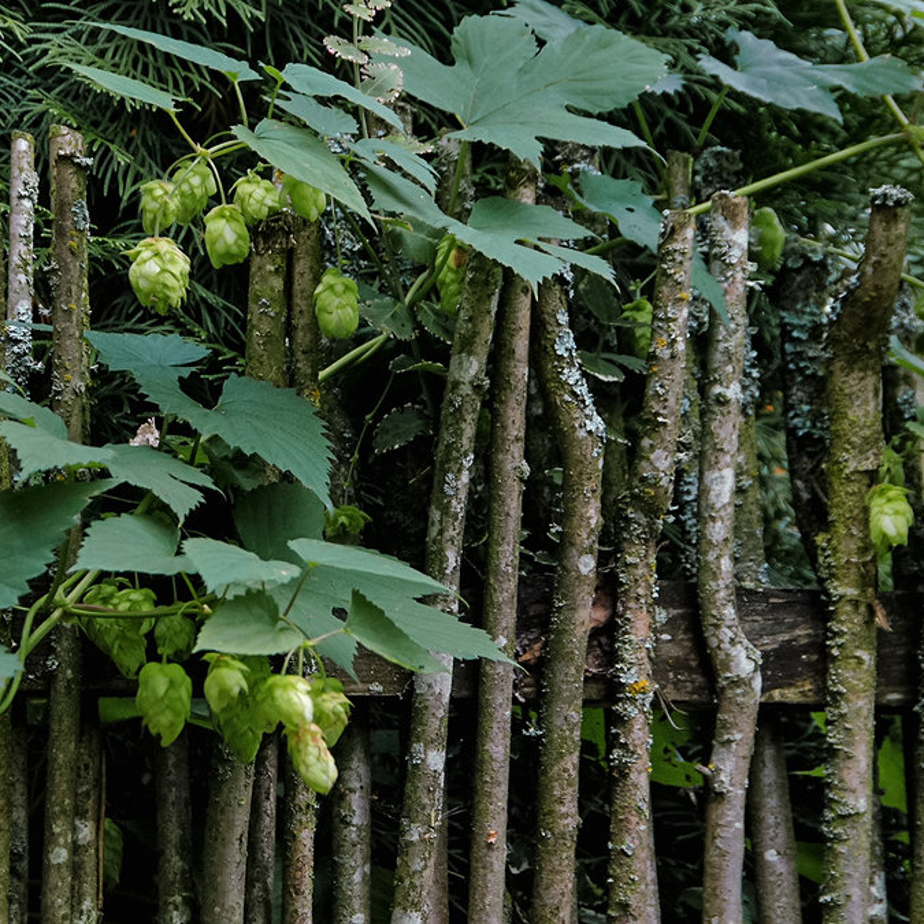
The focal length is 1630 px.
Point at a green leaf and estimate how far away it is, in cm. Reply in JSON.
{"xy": [533, 82], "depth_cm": 76.0}
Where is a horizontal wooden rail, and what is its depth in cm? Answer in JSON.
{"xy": [678, 648], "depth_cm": 81.0}
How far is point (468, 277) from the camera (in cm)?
77.0
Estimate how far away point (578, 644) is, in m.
0.78
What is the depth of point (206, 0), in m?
0.91
